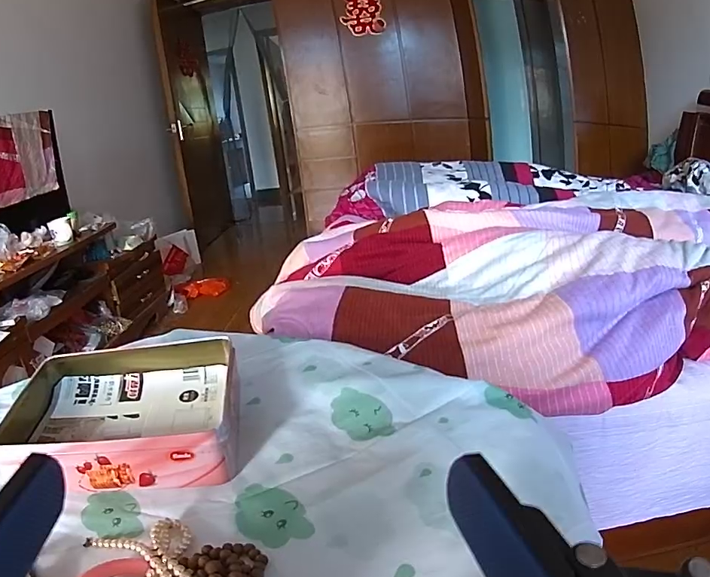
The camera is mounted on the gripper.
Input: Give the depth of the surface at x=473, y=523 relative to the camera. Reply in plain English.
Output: Somewhere near 92 mm.
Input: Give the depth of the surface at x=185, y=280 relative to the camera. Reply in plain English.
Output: Somewhere near 2522 mm.
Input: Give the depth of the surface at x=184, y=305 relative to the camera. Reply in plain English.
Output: Somewhere near 2197 mm.
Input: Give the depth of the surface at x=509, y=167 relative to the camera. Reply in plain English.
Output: Somewhere near 1781 mm.
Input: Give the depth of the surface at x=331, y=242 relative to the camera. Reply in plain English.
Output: Somewhere near 1058 mm.
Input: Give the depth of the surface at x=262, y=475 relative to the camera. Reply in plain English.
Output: Somewhere near 304 mm.
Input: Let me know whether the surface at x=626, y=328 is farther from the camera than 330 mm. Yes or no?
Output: Yes
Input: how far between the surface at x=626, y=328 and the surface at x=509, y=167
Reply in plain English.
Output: Roughly 1340 mm.
